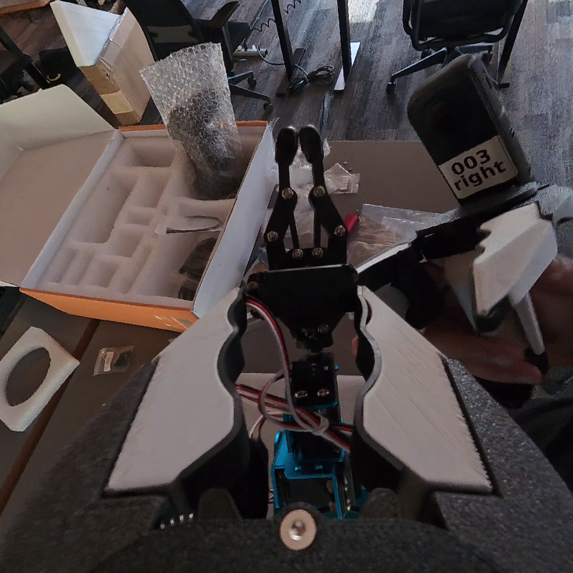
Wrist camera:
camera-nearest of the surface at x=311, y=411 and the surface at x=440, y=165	The surface at x=311, y=411
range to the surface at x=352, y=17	286.6 centimeters
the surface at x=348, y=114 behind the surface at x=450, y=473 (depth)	221.0 centimeters
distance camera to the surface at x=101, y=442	6.8 centimeters
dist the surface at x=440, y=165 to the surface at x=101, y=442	24.4 centimeters
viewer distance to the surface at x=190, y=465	6.2 centimeters
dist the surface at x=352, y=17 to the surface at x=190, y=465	360.0 centimeters
